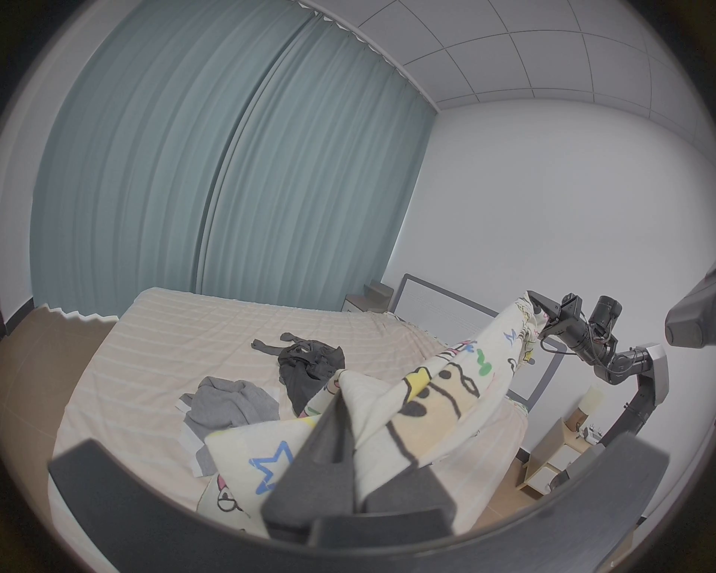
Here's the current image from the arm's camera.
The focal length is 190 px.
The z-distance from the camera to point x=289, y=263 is 1.47 m.
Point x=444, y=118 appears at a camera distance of 1.69 m.
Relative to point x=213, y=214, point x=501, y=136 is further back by 0.16 m.
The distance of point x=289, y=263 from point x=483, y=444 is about 1.61 m.
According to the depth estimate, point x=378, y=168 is 1.62 m from the camera.
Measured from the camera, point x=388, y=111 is 1.45 m away.
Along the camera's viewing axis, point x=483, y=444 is 0.54 m out.
